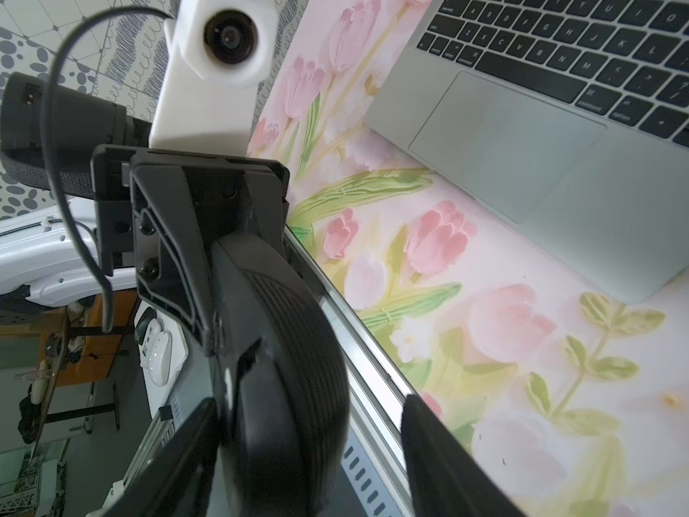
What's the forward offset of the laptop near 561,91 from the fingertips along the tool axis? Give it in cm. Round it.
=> Approx. 21cm.
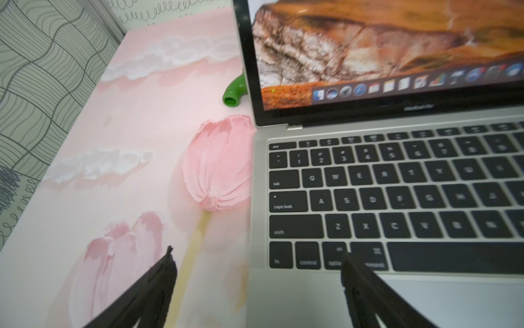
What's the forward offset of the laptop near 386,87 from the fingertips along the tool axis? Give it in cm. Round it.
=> Approx. 10cm.
